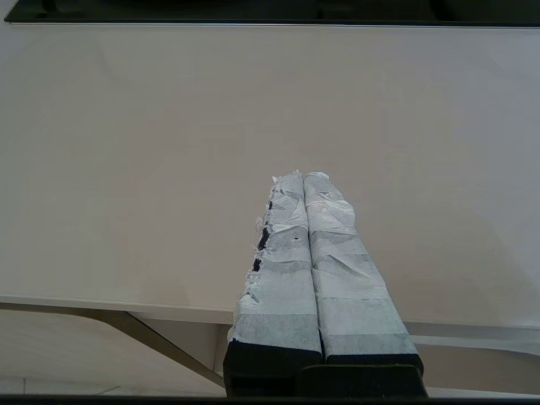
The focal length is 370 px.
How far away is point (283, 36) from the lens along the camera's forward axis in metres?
0.356

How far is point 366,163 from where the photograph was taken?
27.4 centimetres

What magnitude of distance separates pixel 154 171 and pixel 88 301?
0.337 feet

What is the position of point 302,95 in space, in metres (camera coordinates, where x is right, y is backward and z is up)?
(0.028, -0.314, 0.092)

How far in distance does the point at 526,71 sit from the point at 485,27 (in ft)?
0.221

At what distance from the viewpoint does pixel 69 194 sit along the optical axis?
0.269m

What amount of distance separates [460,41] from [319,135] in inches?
7.16

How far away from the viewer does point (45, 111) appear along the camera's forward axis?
31.5 centimetres

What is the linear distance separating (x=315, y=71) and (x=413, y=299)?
0.213 m

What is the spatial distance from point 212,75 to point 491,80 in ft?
0.805

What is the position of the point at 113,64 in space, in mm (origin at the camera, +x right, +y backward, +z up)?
(-146, -342, 128)

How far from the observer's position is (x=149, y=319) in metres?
0.247

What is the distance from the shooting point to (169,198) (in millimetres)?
265

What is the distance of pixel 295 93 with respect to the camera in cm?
31.6

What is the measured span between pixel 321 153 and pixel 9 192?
236mm

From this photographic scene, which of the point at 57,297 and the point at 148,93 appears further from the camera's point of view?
the point at 148,93

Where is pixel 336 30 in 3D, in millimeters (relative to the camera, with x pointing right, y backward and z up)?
(65, -359, 169)

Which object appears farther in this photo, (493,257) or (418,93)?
(418,93)

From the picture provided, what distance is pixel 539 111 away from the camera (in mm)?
294

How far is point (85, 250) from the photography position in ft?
0.804

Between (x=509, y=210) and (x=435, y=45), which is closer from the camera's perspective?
(x=509, y=210)
